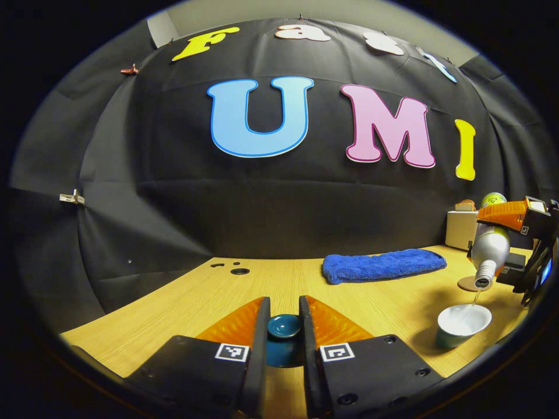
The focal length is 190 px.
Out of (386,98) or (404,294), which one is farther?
(386,98)

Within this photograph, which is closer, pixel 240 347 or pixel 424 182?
pixel 240 347

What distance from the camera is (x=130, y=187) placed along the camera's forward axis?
19.87 inches

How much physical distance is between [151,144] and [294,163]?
50.2 centimetres

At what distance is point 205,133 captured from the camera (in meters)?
0.508

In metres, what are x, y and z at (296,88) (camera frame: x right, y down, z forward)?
(0.048, -0.434, 0.480)

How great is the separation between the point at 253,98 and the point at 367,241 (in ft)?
2.162

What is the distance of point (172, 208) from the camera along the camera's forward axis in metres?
0.567

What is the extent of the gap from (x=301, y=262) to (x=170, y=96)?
830mm

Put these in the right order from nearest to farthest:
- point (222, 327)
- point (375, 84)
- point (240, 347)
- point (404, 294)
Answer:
point (240, 347), point (222, 327), point (404, 294), point (375, 84)

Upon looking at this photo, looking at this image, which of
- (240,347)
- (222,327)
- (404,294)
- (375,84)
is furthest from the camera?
(375,84)

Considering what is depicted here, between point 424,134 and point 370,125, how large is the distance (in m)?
0.239

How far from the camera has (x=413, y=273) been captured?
0.372 m

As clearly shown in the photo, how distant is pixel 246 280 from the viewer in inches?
17.74

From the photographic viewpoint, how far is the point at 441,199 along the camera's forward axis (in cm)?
55.5

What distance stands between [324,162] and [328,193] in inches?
4.35

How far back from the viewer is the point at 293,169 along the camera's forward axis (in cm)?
54.8

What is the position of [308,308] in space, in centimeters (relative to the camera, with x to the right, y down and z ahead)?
(2.0, 7.9, 11.5)

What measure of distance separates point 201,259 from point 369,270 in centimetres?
56.0

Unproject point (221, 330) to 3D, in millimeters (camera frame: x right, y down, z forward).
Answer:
(-35, 79, 84)

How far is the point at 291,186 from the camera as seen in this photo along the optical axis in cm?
56.3

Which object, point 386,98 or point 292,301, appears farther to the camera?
point 386,98

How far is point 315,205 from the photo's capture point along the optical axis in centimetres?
57.8
